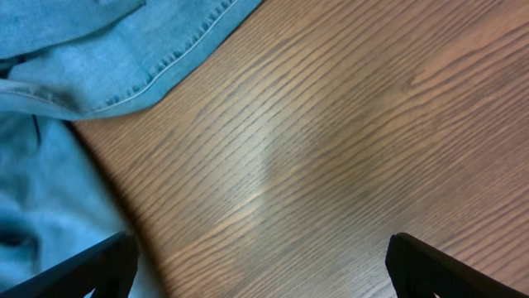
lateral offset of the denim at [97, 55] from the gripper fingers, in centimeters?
Left: 20.4 centimeters.

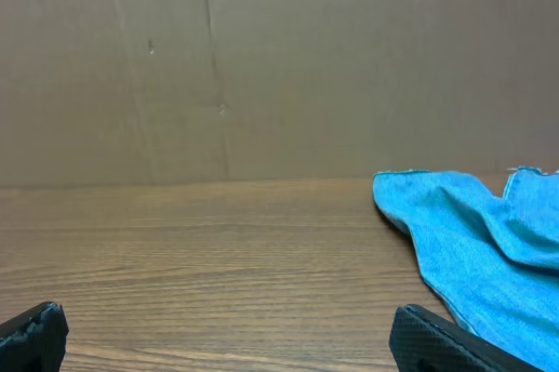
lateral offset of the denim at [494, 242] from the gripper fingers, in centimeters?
Right: 27.6 centimeters.

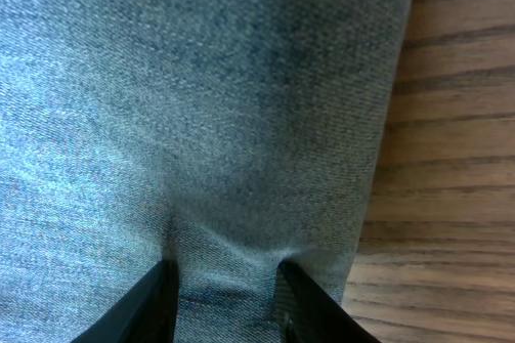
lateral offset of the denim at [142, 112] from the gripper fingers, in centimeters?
Left: 2.0 centimeters.

